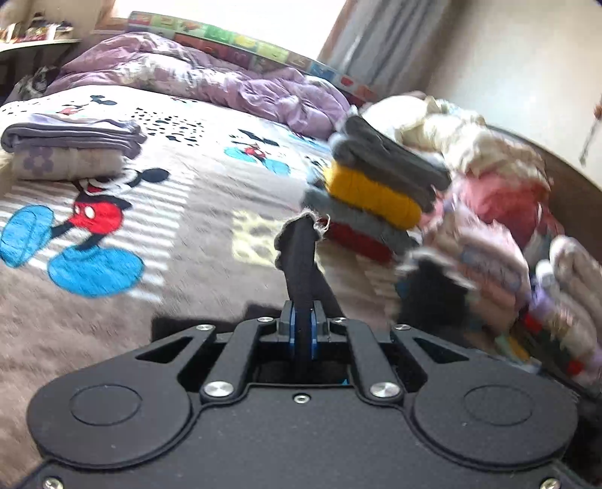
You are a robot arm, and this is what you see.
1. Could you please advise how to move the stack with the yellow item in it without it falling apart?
Support it from underneath and keep it level.
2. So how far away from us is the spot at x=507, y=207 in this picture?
about 66.9 centimeters
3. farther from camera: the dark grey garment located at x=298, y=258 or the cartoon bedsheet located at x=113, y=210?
the cartoon bedsheet
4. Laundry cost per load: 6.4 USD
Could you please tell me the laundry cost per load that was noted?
6.4 USD per load
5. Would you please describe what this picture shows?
A black gripper is holding dark fabric above a bed with a cartoon-mouse sheet, a crumpled purple blanket and several piles of folded fabric.
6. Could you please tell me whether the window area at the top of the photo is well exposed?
No, the window area is overexposed and looks almost pure white.
